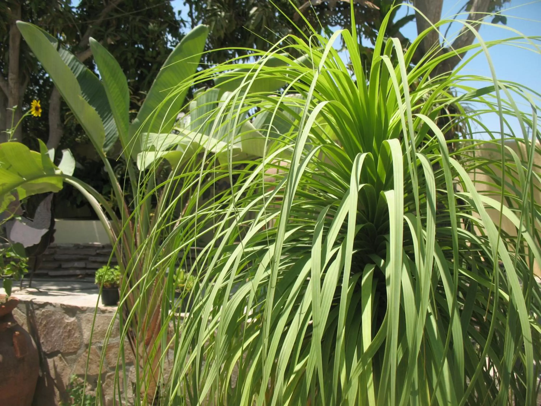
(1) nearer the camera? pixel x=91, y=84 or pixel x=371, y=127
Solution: pixel x=371, y=127
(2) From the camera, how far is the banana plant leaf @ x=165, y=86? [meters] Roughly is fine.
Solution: 4.9 meters
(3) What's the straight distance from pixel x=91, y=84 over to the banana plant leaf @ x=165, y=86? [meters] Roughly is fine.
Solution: 0.7 meters
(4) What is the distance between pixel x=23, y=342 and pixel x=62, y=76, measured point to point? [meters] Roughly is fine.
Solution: 2.1 meters
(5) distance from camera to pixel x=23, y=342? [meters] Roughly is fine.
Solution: 5.6 meters
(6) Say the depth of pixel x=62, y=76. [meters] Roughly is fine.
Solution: 4.8 meters
